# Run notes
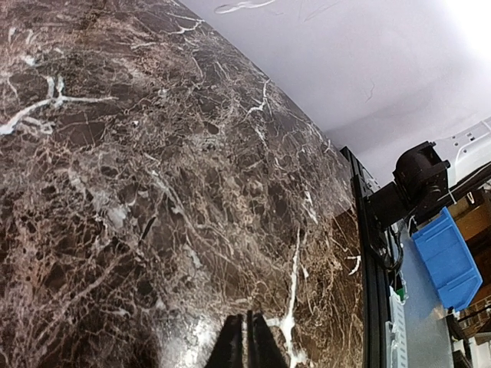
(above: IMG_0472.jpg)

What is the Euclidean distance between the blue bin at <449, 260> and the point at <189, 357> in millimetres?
617
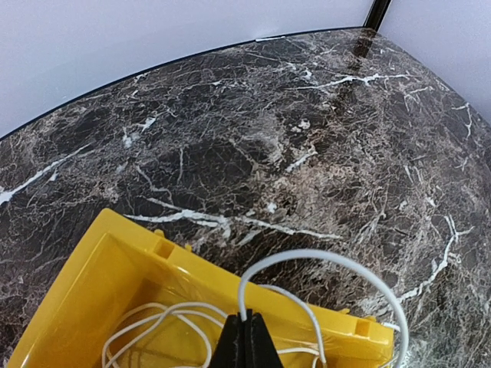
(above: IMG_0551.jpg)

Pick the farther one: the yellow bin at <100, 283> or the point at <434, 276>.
point at <434, 276>
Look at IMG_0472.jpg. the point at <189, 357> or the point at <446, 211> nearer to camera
point at <189, 357>
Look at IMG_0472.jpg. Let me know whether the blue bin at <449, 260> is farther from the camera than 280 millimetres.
Yes.
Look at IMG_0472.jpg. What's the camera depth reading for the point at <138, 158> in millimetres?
162
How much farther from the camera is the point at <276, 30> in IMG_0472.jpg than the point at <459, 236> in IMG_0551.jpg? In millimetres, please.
267
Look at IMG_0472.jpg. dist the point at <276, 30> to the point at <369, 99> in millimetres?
249
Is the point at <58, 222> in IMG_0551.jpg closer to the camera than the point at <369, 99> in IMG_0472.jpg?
Yes.
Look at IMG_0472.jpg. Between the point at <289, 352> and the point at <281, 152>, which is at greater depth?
point at <281, 152>
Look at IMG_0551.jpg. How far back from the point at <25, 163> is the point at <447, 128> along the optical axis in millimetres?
121
